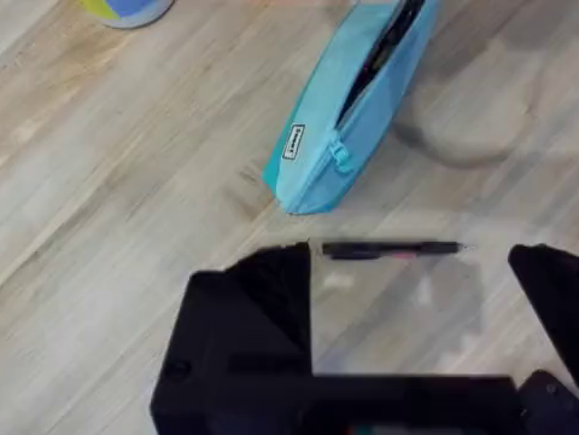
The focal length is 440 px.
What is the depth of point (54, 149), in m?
0.450
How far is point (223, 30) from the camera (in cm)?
45.6
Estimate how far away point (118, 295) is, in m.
0.430
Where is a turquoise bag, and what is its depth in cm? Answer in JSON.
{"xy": [337, 125], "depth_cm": 35.2}
